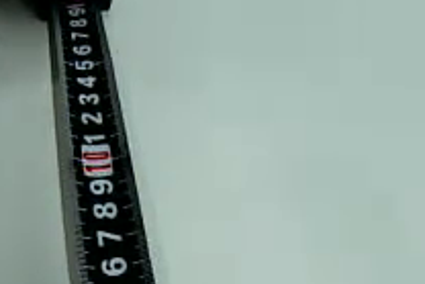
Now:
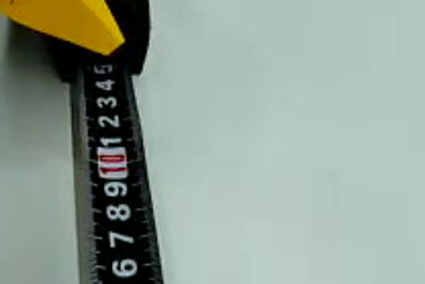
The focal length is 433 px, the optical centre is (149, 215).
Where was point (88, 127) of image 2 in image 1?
[61, 56]
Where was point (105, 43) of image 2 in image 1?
out of view
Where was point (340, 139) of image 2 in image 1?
[294, 68]
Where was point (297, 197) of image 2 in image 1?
[253, 114]
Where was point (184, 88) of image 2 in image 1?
[150, 29]
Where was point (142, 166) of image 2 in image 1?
[107, 85]
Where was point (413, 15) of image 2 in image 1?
out of view
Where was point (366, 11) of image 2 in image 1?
out of view
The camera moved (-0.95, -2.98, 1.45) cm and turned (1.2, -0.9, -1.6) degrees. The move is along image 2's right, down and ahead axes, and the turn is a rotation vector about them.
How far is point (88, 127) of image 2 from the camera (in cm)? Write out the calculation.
In image 1: (61, 56)
Lens distortion: too large to triangulate
Estimated depth ≈ 14.9 cm
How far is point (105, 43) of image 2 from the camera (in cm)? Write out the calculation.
In image 1: out of view, so can't triangulate
Estimated depth ≈ 15.0 cm
